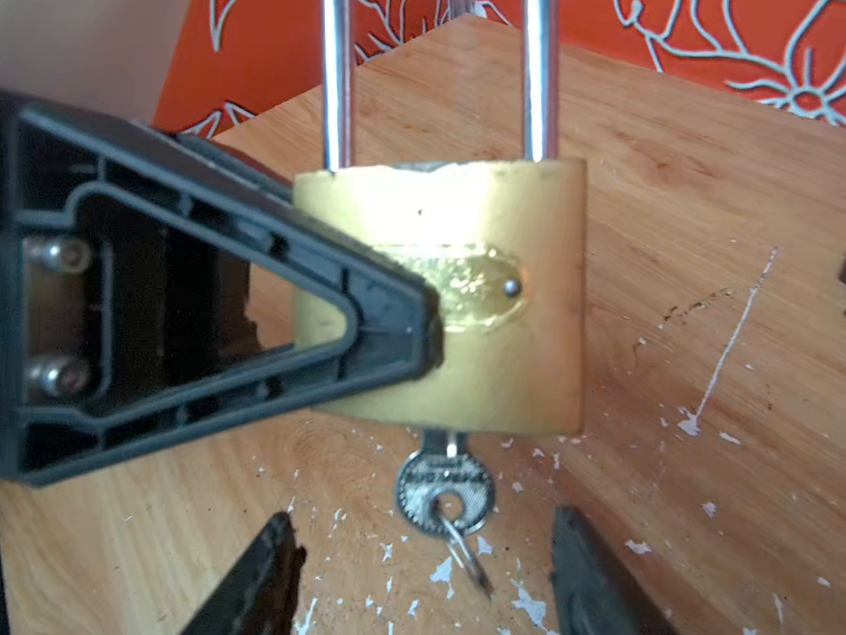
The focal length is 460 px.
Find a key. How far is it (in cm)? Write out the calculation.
Position in the image: (447, 491)
Edge pixels: (396, 505), (491, 511)
Apparent size = sqrt((491 - 396)^2 + (511 - 505)^2) = 95 px
Actual size ≈ 2.0 cm
Depth = focal length * actual size / apparent size = 460 * 2.0 / 95 = 9.7 cm
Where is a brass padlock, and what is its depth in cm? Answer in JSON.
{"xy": [503, 326], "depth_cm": 8.1}
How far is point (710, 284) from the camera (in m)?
0.341
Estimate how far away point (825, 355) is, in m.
0.294
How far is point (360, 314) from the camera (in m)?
0.081
